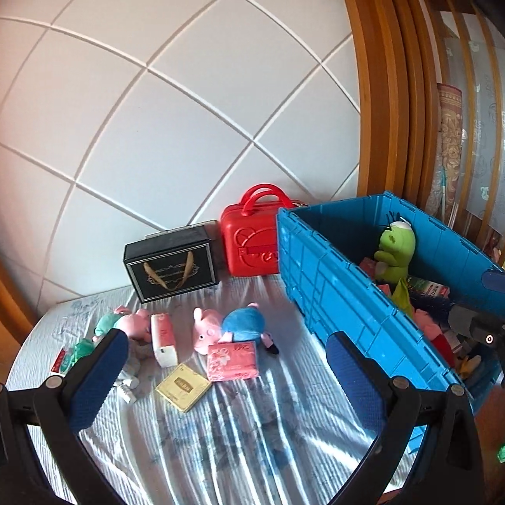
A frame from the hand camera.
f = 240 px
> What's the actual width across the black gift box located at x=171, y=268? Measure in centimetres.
Close to 27.5 cm.
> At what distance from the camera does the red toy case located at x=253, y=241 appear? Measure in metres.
The red toy case located at x=253, y=241 sits about 0.730 m away.
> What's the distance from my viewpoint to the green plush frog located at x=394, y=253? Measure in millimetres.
507 mm, roughly.
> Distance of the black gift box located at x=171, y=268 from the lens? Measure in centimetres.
Somewhere near 73.1 cm.
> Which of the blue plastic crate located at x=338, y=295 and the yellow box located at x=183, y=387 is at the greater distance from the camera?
I'd go with the yellow box.
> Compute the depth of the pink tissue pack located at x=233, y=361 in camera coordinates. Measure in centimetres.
About 50.7 cm.
